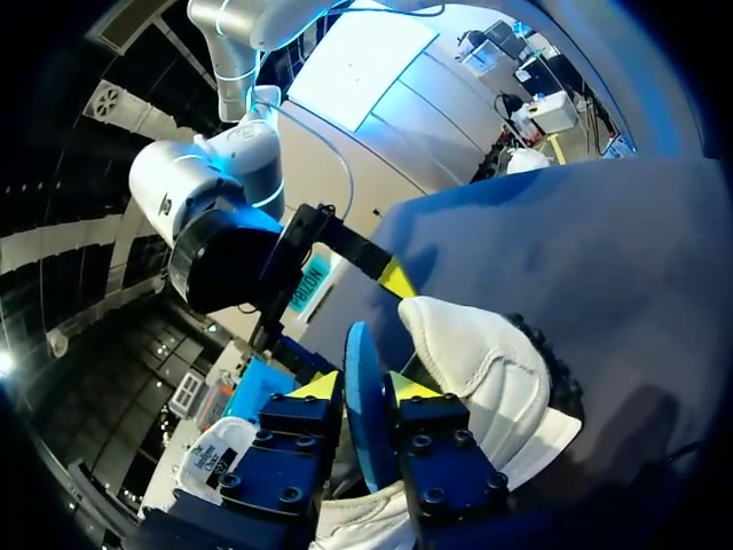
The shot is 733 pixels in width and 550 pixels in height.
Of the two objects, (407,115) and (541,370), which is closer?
(541,370)

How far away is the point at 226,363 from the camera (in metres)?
5.33

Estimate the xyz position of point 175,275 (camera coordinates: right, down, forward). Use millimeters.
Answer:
(-118, -3, 117)

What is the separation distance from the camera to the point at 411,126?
5.991 feet

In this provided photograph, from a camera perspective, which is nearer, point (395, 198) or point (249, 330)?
point (395, 198)

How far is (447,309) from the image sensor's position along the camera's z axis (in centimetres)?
9.0

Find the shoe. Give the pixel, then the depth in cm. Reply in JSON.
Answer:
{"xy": [486, 355], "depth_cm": 8.0}

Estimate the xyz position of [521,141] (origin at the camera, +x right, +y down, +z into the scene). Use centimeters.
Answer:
(125.6, -111.3, 139.9)

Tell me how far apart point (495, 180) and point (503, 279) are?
0.21 metres

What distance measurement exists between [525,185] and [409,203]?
47.2 cm

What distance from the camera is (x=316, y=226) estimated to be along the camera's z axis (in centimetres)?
16.8

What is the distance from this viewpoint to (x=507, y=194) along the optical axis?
0.28 m

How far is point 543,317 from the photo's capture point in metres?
0.15

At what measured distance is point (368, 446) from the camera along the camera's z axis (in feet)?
0.25

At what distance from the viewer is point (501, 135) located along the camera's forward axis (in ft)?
6.30

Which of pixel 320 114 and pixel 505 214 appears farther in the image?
pixel 320 114

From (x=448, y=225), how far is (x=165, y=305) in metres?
8.04

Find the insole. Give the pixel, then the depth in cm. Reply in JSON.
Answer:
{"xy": [363, 405], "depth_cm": 8.7}

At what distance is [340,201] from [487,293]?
188.7 centimetres
